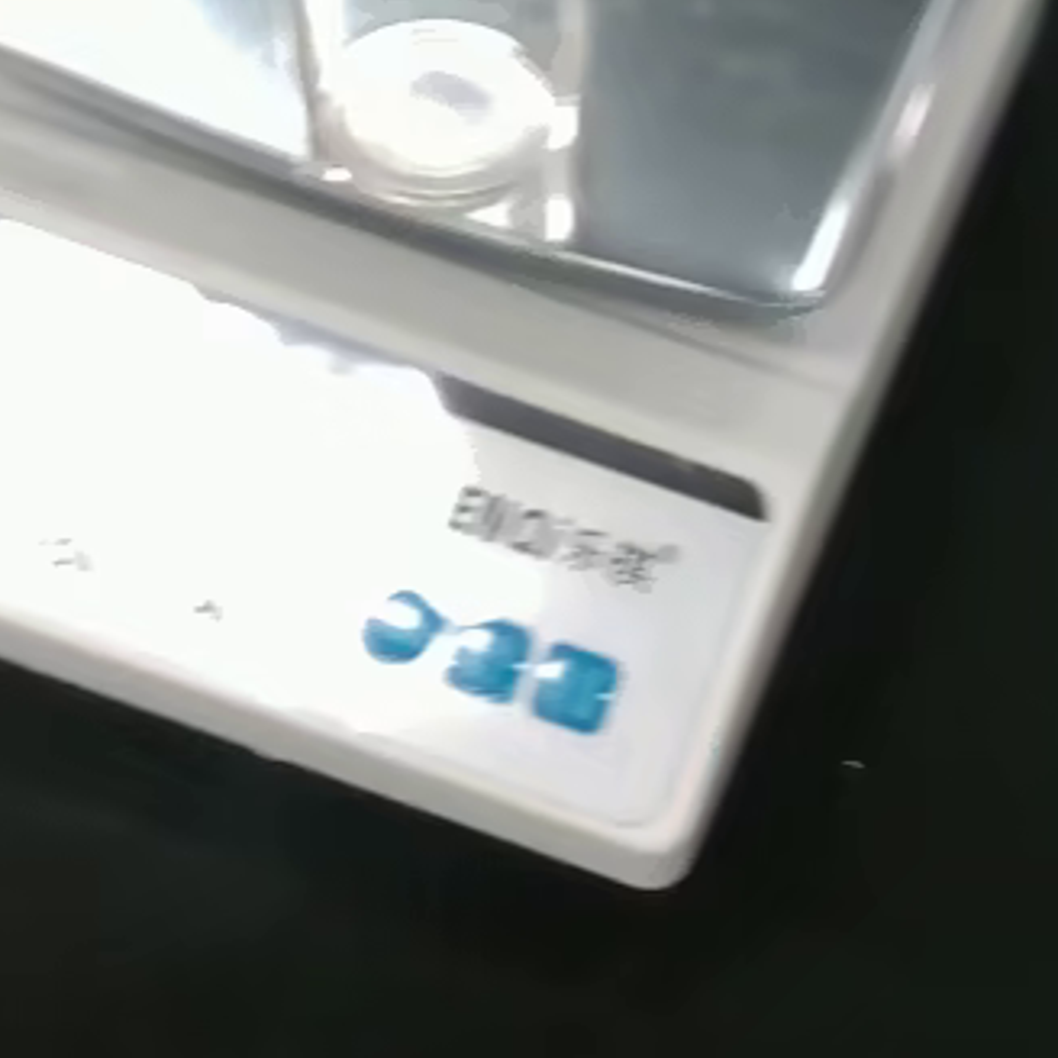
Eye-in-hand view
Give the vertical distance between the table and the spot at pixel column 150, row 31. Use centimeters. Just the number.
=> 7.3
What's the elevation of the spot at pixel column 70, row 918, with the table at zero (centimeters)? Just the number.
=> 0.0
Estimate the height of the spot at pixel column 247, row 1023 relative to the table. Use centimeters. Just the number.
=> 0.0
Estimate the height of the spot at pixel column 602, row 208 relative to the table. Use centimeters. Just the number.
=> 6.9
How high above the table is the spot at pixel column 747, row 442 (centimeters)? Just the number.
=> 5.4
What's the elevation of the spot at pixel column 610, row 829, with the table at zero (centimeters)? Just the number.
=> 2.1
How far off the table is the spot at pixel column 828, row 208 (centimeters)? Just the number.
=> 7.2
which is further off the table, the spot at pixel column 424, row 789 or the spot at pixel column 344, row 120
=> spot at pixel column 344, row 120
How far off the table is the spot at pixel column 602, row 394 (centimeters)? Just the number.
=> 5.3
